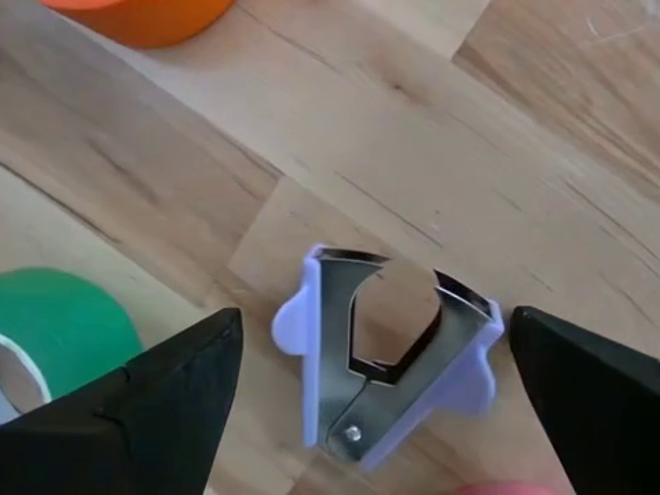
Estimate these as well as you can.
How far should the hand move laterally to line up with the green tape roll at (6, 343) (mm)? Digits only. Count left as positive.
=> +91
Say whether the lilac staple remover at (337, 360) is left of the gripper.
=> Yes
